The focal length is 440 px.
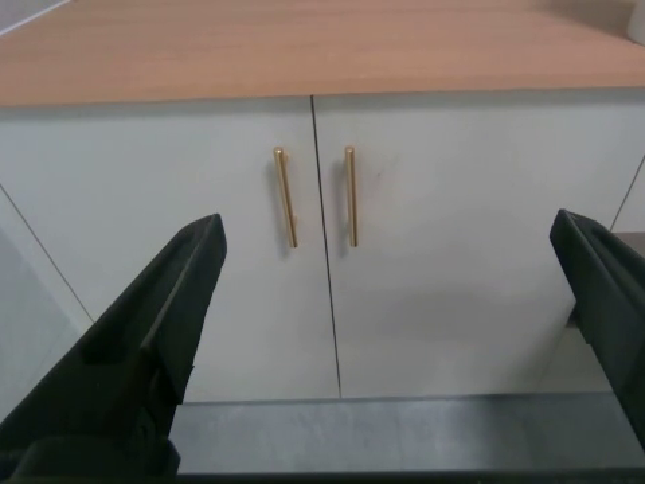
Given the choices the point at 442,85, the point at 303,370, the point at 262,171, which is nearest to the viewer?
the point at 442,85

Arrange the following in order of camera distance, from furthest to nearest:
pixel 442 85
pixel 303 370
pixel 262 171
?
pixel 303 370 → pixel 262 171 → pixel 442 85

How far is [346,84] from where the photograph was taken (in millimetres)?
449

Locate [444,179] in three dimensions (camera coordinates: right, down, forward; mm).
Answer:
(149, -77, 533)

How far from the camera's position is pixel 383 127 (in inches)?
19.24

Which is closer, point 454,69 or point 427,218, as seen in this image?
point 454,69

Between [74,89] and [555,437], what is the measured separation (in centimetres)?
105.7

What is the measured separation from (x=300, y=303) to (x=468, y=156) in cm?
34.7

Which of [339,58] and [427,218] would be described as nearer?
[339,58]

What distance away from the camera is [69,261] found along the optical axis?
26.01 inches

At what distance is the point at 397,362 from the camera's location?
2.660ft

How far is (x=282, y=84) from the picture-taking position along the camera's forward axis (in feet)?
1.493

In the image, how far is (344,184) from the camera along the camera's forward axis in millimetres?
543

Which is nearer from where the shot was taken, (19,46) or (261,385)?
(19,46)

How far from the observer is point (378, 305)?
69.9 centimetres

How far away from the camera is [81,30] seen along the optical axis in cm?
62.6

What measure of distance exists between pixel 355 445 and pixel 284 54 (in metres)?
0.797

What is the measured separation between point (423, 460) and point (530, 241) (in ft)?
1.840

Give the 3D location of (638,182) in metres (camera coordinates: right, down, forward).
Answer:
(0.401, -0.076, 0.524)

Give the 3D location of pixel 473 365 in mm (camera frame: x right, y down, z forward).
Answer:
(286, 234, 810)

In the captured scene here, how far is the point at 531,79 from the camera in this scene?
0.429 m

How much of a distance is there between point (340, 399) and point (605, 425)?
59.6 centimetres

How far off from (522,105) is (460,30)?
0.158 metres
